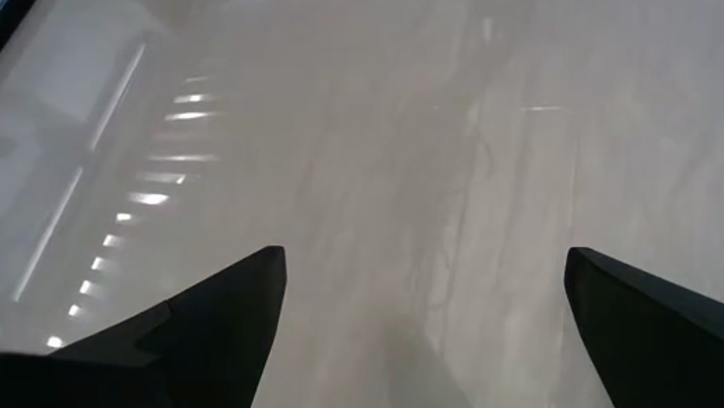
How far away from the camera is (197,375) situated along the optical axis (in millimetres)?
70

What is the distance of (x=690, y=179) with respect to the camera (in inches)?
4.18

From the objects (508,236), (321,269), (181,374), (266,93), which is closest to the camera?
(181,374)

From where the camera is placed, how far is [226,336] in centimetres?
7.9

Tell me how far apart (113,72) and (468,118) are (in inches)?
9.55

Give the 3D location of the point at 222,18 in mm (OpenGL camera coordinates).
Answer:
(-77, 102, -245)

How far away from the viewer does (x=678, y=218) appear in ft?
0.342

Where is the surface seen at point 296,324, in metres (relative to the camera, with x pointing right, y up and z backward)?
(-0.021, -0.038, -0.142)

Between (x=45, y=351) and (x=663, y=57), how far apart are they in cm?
25.6

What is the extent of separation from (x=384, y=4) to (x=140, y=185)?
5.53 inches

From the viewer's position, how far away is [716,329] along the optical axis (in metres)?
0.064

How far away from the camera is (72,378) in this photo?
46 mm

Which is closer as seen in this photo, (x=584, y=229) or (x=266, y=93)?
(x=584, y=229)

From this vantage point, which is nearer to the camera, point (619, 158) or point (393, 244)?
point (619, 158)

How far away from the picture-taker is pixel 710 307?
0.072 m

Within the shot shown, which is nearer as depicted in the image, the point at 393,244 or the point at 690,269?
the point at 690,269

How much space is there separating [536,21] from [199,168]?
0.147m

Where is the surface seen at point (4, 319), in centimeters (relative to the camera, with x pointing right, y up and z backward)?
(-17.5, -5.7, -22.2)

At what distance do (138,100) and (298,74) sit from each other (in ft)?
0.377

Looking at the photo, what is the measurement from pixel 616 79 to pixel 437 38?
6.4 cm

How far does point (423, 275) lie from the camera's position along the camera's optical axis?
0.129 m

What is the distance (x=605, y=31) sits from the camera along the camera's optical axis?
132 mm

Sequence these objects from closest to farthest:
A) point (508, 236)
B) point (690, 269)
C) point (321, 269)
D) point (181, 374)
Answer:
point (181, 374) < point (690, 269) < point (508, 236) < point (321, 269)
